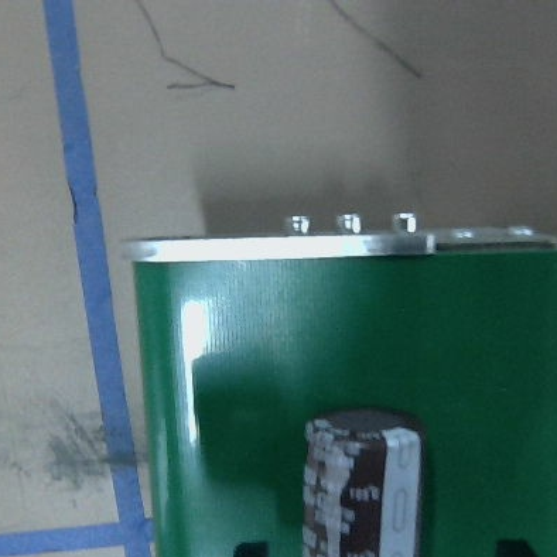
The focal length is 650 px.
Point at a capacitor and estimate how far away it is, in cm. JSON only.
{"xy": [364, 458], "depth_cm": 17.1}
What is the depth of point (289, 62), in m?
0.23
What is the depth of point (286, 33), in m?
0.23
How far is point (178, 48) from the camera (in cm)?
22.7
